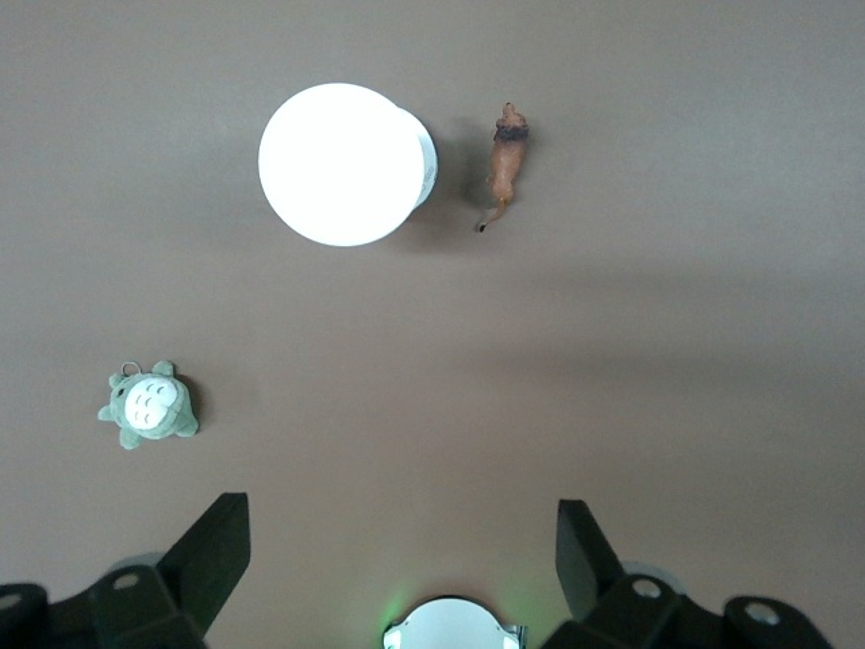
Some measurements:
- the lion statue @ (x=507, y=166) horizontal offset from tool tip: 8.1 cm right
